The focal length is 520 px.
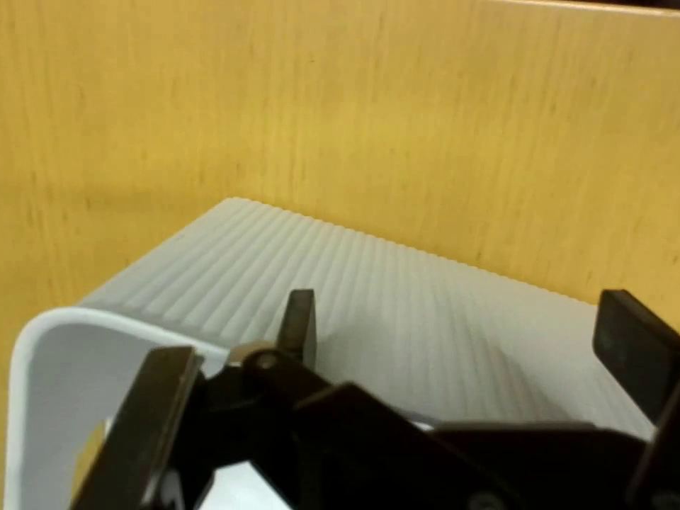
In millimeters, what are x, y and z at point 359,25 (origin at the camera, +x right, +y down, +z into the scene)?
(10, -118, 267)

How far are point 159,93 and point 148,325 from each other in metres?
0.169

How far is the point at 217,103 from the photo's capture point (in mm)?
292

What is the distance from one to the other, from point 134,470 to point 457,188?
0.241 m

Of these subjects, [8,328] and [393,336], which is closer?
[393,336]

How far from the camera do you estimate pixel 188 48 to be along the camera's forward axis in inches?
11.15

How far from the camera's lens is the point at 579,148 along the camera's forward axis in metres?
0.272

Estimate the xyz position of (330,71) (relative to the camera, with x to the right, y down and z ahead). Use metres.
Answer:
(-0.005, -0.097, 0.277)

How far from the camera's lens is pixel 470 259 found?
11.96 inches

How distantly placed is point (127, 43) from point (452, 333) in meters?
0.229

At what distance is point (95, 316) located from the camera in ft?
0.588

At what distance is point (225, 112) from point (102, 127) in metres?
0.074

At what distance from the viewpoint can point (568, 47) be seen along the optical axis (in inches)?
10.04

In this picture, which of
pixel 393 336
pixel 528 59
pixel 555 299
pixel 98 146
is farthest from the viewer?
pixel 98 146

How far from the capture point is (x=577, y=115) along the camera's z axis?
0.873ft

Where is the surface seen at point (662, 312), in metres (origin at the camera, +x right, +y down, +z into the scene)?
(0.192, 0.034, 0.300)

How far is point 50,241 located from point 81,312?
186 millimetres

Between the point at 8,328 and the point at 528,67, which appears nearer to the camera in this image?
the point at 528,67

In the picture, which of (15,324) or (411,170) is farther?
(15,324)

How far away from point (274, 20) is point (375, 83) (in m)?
0.061

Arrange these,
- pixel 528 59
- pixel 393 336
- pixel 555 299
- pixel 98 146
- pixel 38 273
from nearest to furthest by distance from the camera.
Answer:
pixel 393 336 → pixel 528 59 → pixel 555 299 → pixel 98 146 → pixel 38 273

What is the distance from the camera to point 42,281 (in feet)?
1.146

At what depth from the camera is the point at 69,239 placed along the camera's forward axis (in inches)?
13.21
